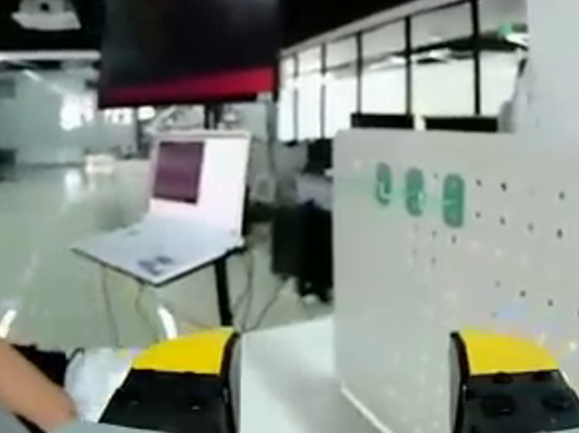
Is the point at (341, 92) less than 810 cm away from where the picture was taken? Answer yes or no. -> Yes.
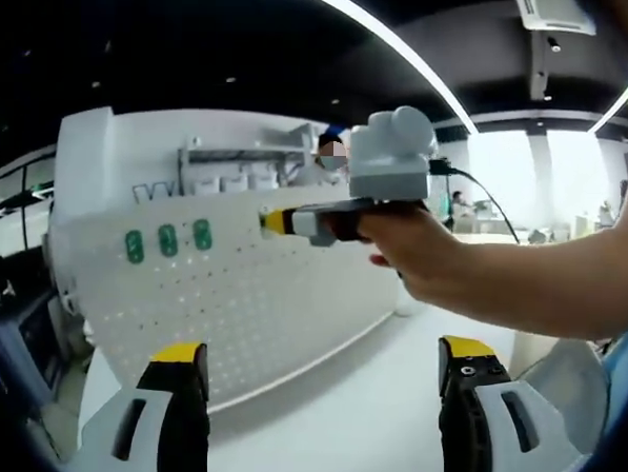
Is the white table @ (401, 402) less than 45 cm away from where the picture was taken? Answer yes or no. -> Yes.
